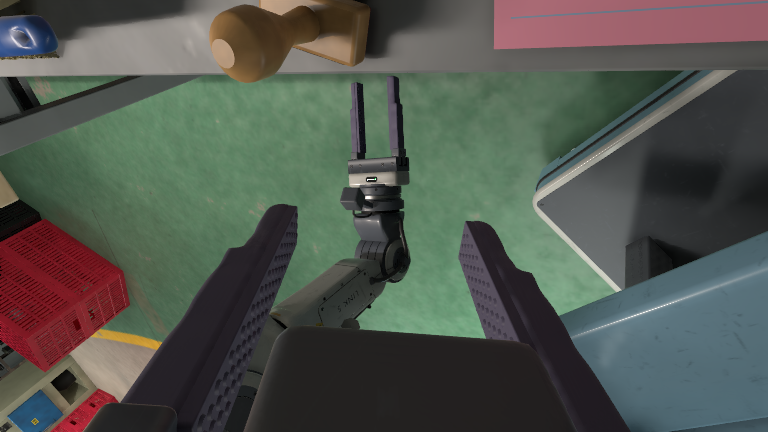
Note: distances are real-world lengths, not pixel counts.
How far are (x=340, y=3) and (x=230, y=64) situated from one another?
0.220ft

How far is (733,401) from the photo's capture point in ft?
1.39

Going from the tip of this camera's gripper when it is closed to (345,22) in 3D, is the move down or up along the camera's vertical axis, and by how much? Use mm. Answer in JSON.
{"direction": "up", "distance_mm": 103}

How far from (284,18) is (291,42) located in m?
0.01

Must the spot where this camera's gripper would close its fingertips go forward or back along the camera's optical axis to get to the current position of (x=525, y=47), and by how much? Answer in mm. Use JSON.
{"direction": "forward", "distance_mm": 28}

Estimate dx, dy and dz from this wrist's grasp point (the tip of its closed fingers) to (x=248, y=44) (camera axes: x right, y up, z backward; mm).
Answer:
(-55, 77, -7)

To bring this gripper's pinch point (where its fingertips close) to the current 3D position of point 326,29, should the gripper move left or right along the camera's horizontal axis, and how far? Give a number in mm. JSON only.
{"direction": "left", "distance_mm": 28}

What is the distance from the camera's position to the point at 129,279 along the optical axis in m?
2.86

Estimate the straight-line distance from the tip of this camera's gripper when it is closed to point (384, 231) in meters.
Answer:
0.41

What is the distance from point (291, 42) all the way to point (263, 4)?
4.6 cm

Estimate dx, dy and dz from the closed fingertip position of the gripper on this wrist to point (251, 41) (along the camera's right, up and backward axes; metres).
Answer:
(-0.053, 0.079, -0.007)

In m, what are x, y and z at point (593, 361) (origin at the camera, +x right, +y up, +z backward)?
(0.235, -0.163, -0.476)

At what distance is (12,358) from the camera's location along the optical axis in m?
4.89

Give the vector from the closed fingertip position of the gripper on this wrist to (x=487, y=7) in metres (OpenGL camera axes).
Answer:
(0.049, 0.103, -0.028)

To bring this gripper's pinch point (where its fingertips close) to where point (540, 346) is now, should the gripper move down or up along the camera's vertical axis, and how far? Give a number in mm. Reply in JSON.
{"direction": "down", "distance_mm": 24}

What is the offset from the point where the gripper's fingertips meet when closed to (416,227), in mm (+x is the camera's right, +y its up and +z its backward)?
(116, -34, -1325)

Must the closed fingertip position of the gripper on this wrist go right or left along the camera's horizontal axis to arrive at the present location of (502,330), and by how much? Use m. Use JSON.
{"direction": "right", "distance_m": 0.033}

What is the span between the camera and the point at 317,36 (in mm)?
223

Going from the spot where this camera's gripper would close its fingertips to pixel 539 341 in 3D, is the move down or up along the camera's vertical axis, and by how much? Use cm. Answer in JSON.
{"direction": "down", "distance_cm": 2.4}

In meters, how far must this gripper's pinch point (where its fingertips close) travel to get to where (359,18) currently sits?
0.11
